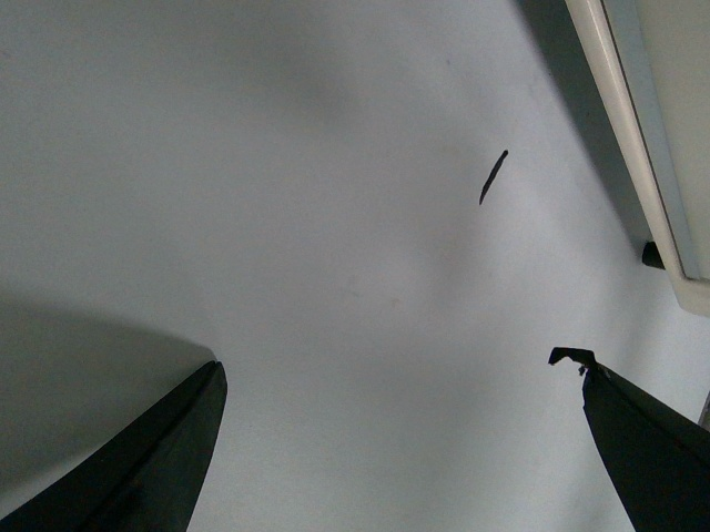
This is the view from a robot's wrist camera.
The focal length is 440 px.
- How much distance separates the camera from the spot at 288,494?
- The spot at 288,494 sits about 0.125m away.
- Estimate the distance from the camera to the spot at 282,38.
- I'd say 0.096m.
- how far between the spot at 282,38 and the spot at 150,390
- Roughly 0.082m.
